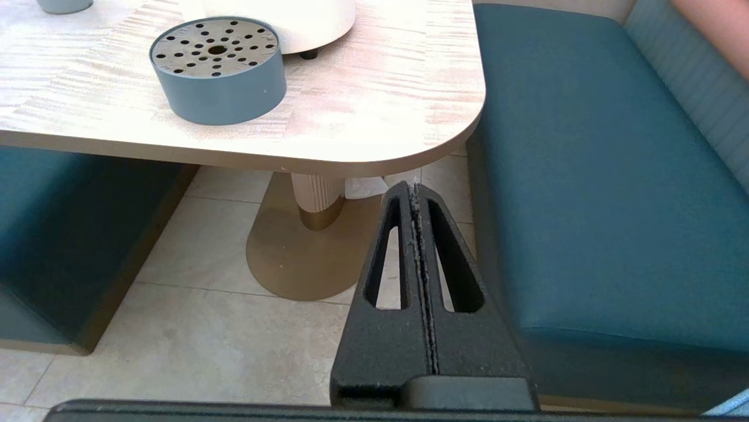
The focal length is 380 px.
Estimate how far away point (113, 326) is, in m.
0.953
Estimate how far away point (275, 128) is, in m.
0.360
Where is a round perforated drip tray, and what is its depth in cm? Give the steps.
Pixel: (217, 60)
Opposite edges: (161, 82), (281, 58)
Apparent span = sqrt((281 - 161)^2 + (82 - 58)^2) = 122 px
Actual span ≈ 11.1 cm
Distance = focal length * actual span / apparent span = 380 * 11.1 / 122 = 34.6 cm
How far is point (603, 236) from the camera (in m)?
0.657
